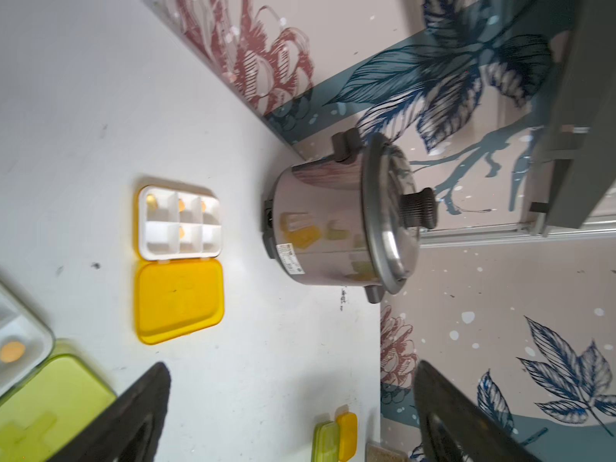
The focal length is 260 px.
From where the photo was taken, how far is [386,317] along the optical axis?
885 millimetres

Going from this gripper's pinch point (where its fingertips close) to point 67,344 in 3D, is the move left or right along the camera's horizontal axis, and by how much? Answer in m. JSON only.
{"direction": "left", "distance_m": 0.178}

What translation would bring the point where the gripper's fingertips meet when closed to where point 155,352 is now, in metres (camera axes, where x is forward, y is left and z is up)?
(0.147, 0.141, -0.061)

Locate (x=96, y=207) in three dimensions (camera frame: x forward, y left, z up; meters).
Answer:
(0.210, 0.182, 0.019)

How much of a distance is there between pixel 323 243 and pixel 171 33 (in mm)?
292

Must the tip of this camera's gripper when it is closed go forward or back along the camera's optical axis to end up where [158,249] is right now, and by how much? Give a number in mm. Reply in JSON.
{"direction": "forward", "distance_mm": 144}

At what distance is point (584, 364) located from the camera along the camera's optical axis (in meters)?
0.617

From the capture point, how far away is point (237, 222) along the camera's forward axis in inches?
13.81

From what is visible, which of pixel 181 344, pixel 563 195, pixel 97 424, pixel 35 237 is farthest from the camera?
pixel 563 195

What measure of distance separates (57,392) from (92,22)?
0.291 meters

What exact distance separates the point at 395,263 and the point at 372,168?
0.347 feet

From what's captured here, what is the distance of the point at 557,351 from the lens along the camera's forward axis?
2.121 feet

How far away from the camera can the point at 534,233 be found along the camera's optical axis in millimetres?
727

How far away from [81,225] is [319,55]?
339 mm

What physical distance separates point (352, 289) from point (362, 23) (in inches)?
20.23

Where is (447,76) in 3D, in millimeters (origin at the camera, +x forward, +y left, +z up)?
(383, -197, 207)

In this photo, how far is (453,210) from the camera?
74.9 centimetres

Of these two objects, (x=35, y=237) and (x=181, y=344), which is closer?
(x=35, y=237)

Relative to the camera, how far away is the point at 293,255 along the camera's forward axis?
351mm

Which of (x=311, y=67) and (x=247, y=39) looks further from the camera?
(x=311, y=67)

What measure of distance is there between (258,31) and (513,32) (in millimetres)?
309

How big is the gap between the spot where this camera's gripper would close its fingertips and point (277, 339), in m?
0.327

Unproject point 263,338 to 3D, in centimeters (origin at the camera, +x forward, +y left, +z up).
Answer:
(37.4, 6.6, -14.5)

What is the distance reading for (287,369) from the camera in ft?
1.358

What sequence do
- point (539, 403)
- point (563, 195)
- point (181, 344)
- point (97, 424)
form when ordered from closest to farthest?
1. point (97, 424)
2. point (181, 344)
3. point (563, 195)
4. point (539, 403)

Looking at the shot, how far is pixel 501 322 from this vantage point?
28.28 inches

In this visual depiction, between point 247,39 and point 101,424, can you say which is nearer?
point 101,424
